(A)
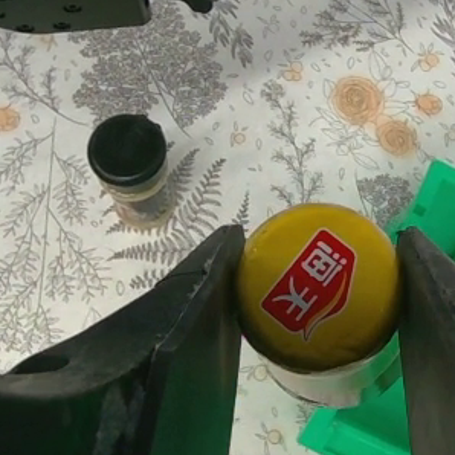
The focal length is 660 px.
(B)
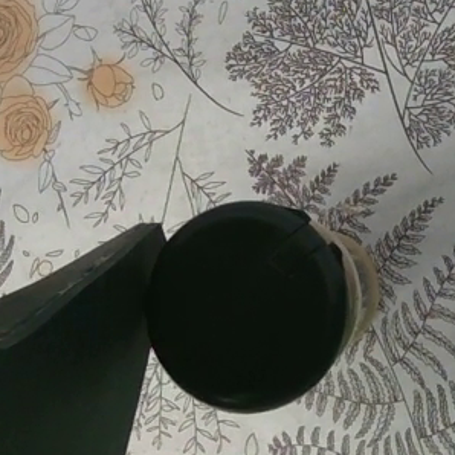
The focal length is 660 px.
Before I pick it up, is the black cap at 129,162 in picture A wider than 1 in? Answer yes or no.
Yes
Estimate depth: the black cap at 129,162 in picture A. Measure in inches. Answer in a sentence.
Seen from the camera, the black cap at 129,162 in picture A lies at a depth of 13.6 in.
